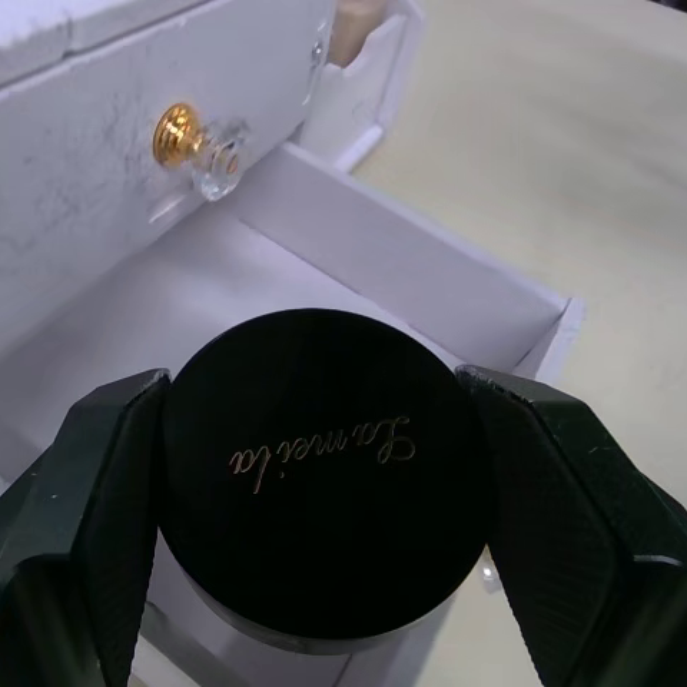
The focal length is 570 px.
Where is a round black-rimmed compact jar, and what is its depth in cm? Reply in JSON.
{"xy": [328, 501], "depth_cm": 7.8}
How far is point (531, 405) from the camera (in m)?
0.074
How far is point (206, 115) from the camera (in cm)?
14.3
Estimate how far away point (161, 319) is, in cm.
20.5
